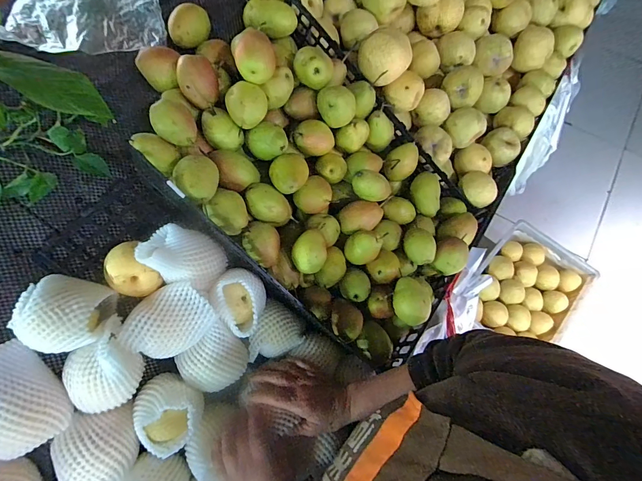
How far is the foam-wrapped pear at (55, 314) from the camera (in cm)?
44.9
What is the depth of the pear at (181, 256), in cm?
49.6
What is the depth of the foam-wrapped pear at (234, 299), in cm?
50.6
